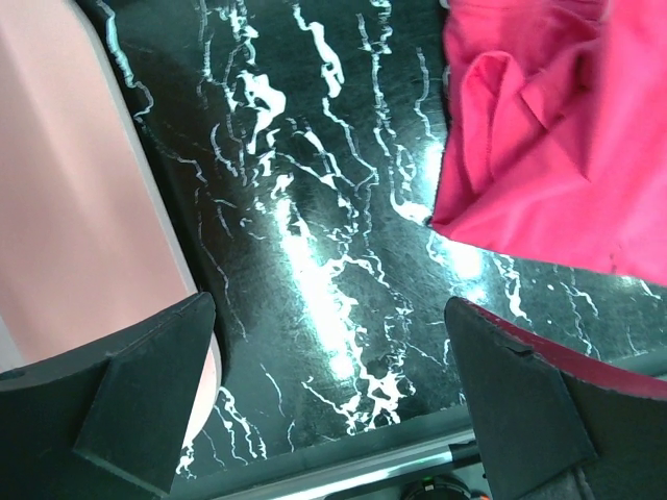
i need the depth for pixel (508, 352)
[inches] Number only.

3.9

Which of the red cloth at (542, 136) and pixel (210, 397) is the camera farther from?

pixel (210, 397)

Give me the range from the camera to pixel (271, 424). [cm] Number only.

35.8

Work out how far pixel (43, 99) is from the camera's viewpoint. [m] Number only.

0.271

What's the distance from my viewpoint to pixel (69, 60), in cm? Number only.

26.6

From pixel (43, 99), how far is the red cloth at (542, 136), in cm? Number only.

34.2

